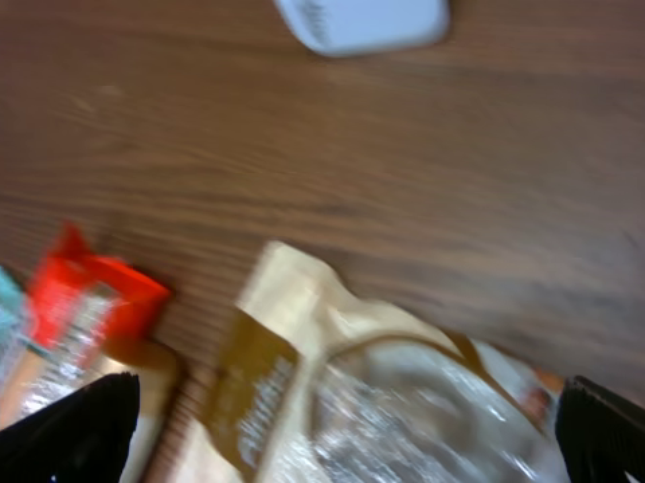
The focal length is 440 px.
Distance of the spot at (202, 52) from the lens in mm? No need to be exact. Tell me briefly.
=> 324 mm or so.
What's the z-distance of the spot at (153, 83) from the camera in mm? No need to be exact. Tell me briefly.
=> The camera is 337 mm from the spot at (153, 83).
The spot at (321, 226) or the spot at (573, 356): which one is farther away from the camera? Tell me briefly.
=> The spot at (321, 226), it's more distant.
